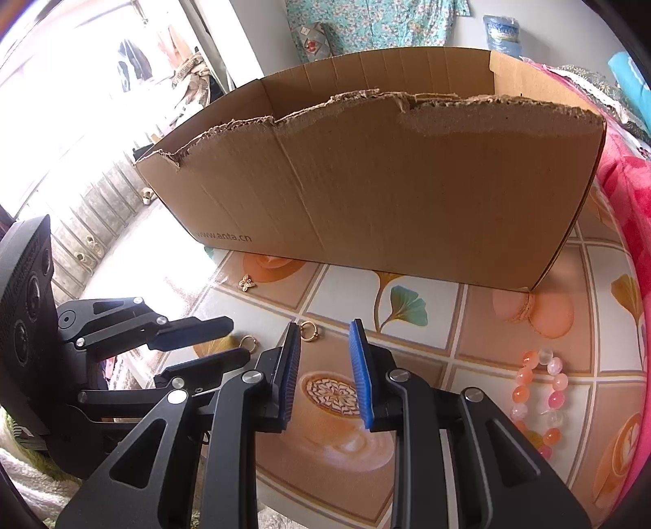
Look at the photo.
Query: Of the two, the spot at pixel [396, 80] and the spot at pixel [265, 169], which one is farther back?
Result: the spot at pixel [396, 80]
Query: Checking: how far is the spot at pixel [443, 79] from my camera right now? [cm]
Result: 18.9 centimeters
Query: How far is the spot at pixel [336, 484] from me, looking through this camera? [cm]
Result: 9.0 centimeters
